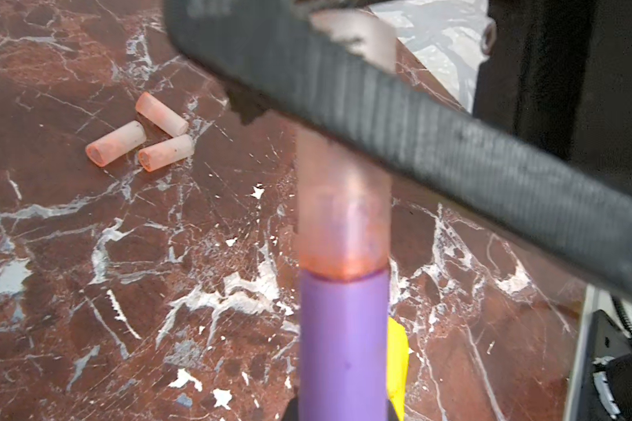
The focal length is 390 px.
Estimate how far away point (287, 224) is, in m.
0.31
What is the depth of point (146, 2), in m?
0.37
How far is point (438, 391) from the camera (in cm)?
29.5
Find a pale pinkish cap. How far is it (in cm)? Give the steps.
Location: (161, 154)
Opposite edges: (139, 162), (193, 143)
Span in the image = sqrt((193 - 139)^2 + (162 - 143)^2) = 57 px
Real span: about 3.8 cm
Distance = focal length * real span / span in the image = 390 * 3.8 / 57 = 26.0 cm
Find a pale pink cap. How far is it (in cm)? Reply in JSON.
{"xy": [123, 139], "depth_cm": 26.5}
